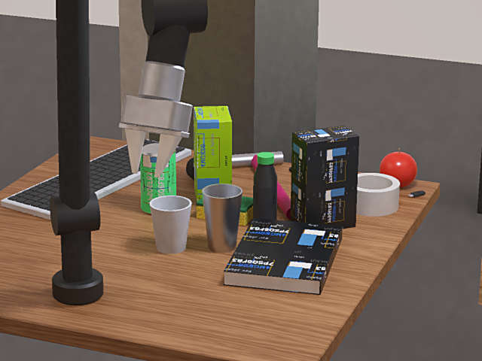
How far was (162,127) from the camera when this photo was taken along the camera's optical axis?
165.4 cm

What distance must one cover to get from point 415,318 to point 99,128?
2.165 m

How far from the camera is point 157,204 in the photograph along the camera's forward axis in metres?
2.373

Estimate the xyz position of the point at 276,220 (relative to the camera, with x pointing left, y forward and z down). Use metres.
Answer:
(-0.063, 2.435, 0.072)

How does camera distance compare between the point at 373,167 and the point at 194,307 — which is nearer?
the point at 194,307

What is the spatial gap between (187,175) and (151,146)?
21.9cm

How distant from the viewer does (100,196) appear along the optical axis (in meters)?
2.594

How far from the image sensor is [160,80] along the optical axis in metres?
1.661

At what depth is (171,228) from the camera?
2.333 metres

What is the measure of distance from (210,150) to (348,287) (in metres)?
0.440

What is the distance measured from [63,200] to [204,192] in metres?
0.319

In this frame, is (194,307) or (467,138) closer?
(194,307)

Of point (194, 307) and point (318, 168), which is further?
point (318, 168)

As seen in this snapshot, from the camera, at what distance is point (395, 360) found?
3.986m

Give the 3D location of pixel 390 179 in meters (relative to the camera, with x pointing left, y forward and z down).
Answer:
(-0.282, 2.570, -0.002)

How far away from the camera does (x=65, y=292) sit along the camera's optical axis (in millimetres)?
2156

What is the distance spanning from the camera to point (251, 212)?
8.178 ft
